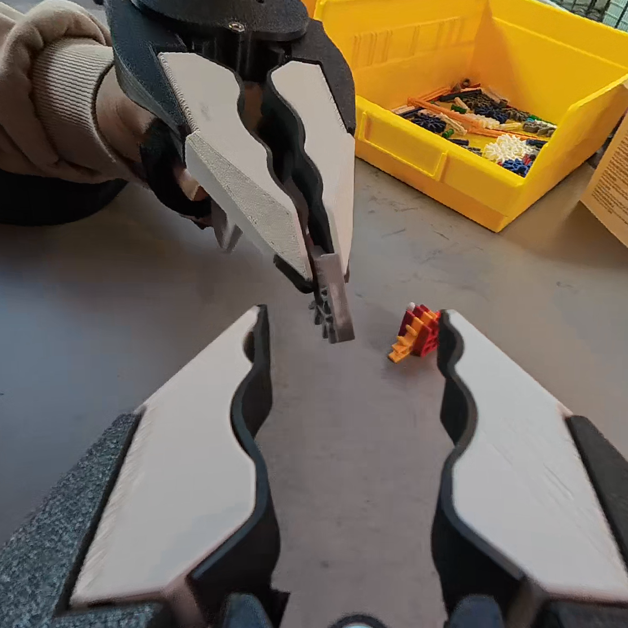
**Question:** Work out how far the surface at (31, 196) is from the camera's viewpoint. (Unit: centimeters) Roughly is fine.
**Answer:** 31cm.

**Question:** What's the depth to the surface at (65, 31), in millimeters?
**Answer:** 280mm.

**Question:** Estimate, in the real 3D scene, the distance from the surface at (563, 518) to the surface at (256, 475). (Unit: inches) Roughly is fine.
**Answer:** 2in.

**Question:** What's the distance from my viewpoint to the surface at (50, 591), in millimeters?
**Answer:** 62mm.

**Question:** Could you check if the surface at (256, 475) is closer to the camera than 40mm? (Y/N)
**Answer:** N.

